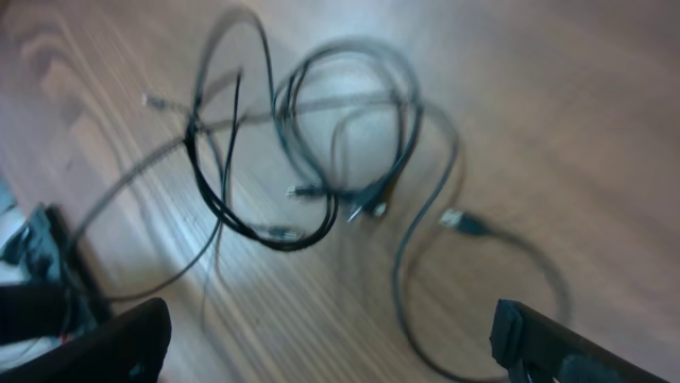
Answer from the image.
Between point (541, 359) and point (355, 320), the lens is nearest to point (541, 359).
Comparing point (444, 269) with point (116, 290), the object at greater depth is point (116, 290).
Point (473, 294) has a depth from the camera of 25.3 centimeters.
